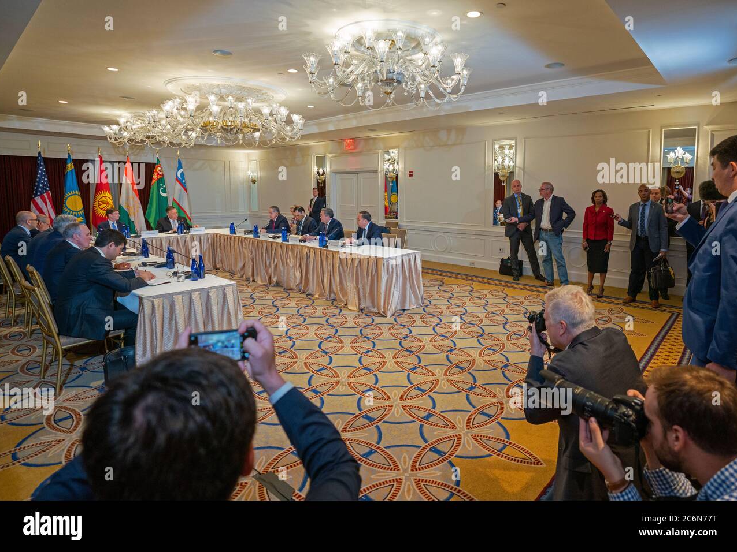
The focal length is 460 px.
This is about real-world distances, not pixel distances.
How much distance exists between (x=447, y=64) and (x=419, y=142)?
14.0ft

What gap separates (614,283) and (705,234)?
19.1 ft

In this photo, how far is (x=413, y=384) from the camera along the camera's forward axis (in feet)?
12.4

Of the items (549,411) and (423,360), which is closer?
(549,411)

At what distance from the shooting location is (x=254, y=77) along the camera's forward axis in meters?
6.42

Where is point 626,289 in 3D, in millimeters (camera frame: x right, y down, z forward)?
(4137, 218, 7326)

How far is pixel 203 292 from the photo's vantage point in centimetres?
420

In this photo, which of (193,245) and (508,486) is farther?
(193,245)

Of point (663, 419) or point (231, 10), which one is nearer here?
point (663, 419)

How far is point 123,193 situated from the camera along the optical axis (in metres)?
11.3

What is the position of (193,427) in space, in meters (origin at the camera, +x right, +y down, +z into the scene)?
(-0.24, 0.21, 0.64)

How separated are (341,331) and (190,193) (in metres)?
9.90

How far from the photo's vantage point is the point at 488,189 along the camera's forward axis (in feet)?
29.4

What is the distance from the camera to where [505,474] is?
2.57 meters

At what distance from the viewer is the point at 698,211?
6040mm

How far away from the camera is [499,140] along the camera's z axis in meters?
8.69

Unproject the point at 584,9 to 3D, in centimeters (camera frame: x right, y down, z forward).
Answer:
(183, -226, 387)

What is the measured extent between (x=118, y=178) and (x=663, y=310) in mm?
12192

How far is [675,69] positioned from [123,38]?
225 inches

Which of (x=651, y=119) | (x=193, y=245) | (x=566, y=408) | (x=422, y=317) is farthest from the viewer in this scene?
(x=193, y=245)

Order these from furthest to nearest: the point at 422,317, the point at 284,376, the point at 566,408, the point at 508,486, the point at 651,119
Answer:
1. the point at 651,119
2. the point at 422,317
3. the point at 284,376
4. the point at 508,486
5. the point at 566,408

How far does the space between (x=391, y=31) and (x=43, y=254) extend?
4652 millimetres

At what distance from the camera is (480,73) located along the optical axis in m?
6.03
